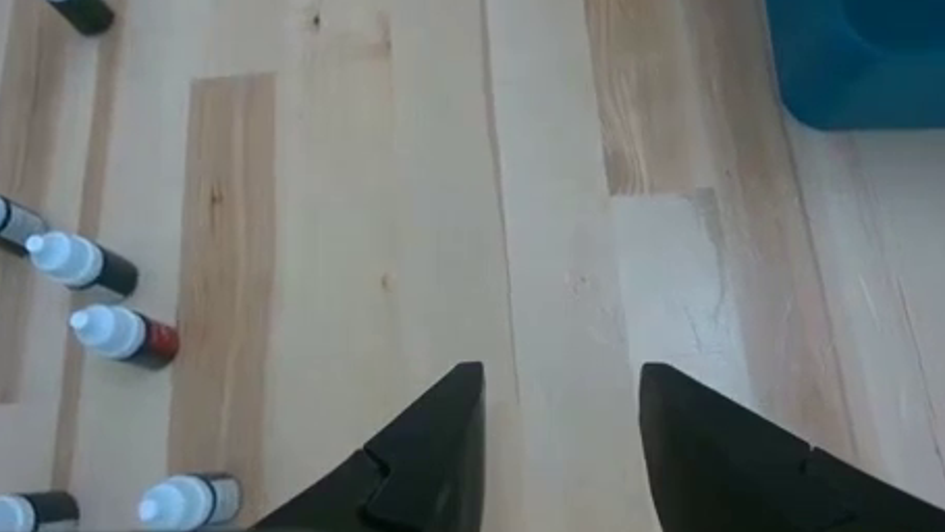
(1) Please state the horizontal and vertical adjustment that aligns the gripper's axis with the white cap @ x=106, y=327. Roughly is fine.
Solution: Move the gripper 14 cm left and 4 cm down.
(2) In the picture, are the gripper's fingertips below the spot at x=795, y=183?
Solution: Yes.
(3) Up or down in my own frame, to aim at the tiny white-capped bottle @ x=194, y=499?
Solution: Down from the camera's view.
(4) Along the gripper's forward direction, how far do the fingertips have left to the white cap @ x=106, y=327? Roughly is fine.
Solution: Approximately 11 cm.
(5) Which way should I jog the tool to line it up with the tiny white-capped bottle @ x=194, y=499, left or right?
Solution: From what I can see, left.
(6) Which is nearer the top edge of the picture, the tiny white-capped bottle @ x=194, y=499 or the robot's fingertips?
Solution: The robot's fingertips are closer to the top edge than the tiny white-capped bottle @ x=194, y=499.
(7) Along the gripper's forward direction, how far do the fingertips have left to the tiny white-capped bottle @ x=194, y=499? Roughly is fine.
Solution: I'd say 8 cm.
